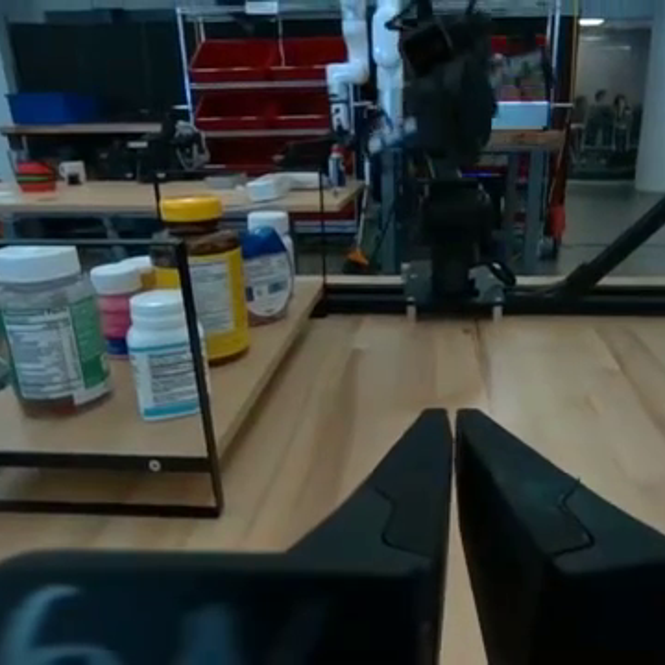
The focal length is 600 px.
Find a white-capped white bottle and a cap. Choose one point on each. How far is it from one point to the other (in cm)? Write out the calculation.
White-capped white bottle: pixel (157, 333), depth ≈ 39.5 cm
Cap: pixel (26, 265), depth ≈ 38.5 cm
Offset across the image ≈ 9.3 cm
Depth offset = 39.5 - 38.5 = 1.0 cm
Distance = √(offset across the image² + depth offset²) = √(9.3² + 1.0²) = 9.4 cm
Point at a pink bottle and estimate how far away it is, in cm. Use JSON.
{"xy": [117, 276], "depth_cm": 49.1}
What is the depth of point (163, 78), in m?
4.492
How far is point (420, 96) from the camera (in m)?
0.529
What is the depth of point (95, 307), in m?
0.429
